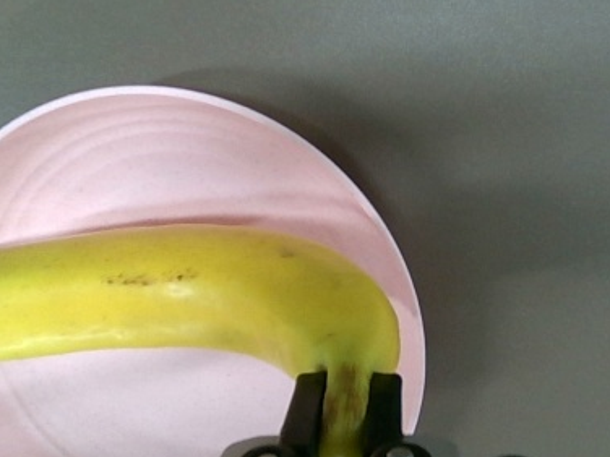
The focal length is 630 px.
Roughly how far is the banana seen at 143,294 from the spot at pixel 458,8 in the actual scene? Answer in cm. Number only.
14.1
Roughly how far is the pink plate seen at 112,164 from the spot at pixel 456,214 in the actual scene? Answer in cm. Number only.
13.2
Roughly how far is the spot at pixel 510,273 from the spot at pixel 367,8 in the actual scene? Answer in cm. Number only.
11.4
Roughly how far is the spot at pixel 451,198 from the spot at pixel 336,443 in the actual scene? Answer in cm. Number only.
11.9
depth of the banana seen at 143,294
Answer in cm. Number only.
18.2
